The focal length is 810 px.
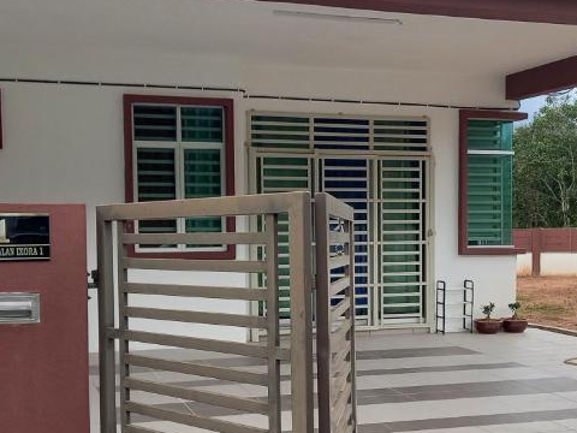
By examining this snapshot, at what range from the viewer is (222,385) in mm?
6418

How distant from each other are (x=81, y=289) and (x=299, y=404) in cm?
91

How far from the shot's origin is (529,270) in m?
25.0

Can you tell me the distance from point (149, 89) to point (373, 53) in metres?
2.36

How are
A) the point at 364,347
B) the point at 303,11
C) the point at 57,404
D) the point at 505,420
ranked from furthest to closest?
the point at 364,347 → the point at 303,11 → the point at 505,420 → the point at 57,404

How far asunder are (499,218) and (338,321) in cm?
792

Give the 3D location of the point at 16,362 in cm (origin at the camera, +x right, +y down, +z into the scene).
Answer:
(-92, 50, 272)

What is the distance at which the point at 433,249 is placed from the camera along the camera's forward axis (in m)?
9.91

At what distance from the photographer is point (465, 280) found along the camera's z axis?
10.1 m

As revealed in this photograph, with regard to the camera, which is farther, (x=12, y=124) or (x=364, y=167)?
(x=364, y=167)

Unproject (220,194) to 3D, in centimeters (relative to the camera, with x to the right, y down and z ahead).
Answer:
(-73, -23, 879)

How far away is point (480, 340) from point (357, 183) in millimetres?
2352

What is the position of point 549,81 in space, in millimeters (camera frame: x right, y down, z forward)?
(2974, -1525, 9318)

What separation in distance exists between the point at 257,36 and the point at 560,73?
3568 millimetres

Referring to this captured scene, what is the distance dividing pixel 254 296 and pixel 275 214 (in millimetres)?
253

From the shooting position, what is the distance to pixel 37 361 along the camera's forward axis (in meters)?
2.73

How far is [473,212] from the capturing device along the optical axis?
33.2 ft

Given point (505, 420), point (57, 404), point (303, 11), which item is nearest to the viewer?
point (57, 404)

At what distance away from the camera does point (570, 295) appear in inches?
694

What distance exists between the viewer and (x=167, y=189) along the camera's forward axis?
8425 mm

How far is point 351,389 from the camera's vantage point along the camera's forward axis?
3.04 metres

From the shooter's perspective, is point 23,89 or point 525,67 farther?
point 525,67

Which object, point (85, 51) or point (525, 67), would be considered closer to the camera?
point (85, 51)
